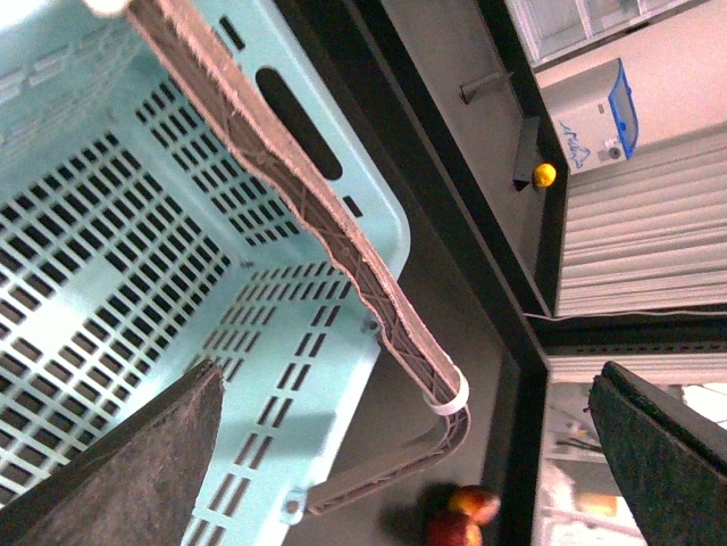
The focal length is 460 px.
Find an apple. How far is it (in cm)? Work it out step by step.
Location: (473, 501)
Edge pixels: (454, 492), (495, 514)
Size in pixels = √((495 − 454)² + (514 − 492)²) = 47 px
Real size ≈ 8.0 cm
Distance from the camera = focal length × real size ÷ size in pixels = 460 × 8.0 ÷ 47 = 78.3 cm
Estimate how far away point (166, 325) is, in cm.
41.9
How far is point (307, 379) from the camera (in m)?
0.343
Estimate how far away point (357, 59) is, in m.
0.683
